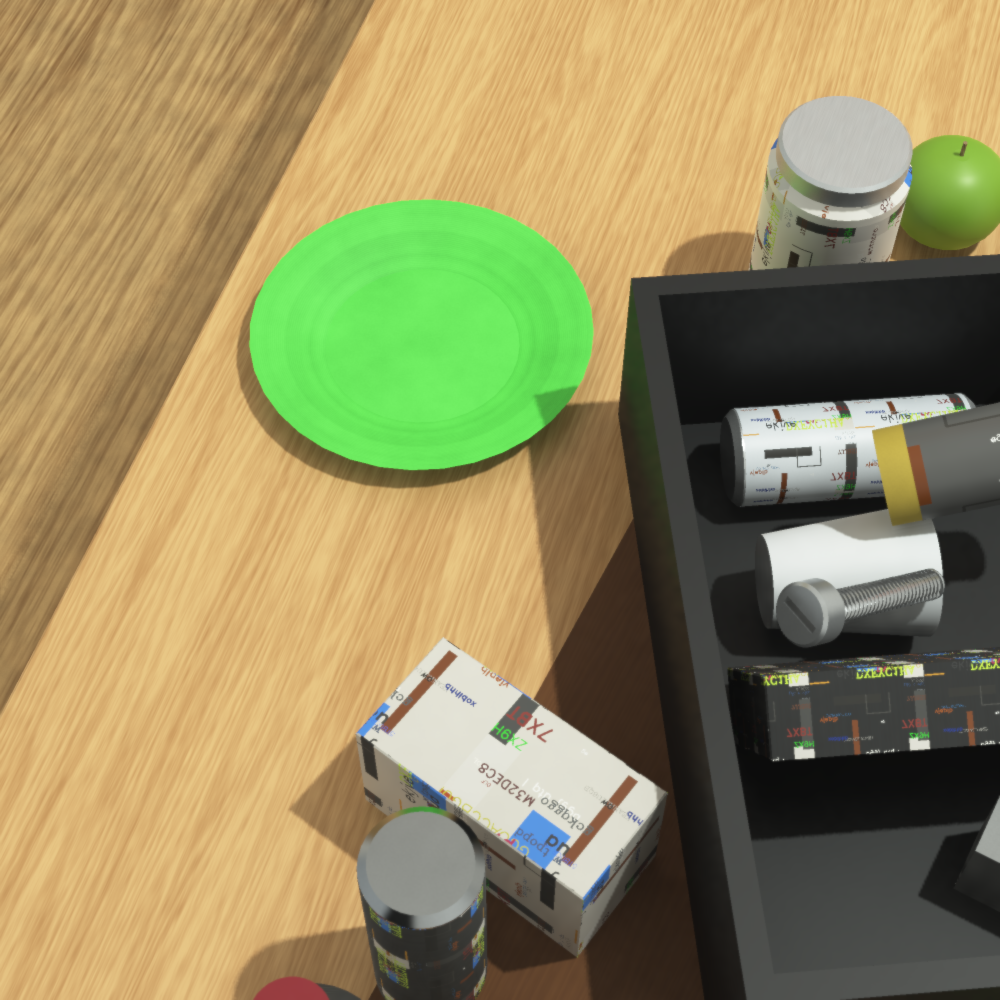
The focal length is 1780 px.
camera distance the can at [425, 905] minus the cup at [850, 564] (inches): -6.6
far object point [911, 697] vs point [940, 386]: point [940, 386]
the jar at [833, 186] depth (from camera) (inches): 37.1
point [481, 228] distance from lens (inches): 42.4
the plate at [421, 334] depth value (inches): 41.2
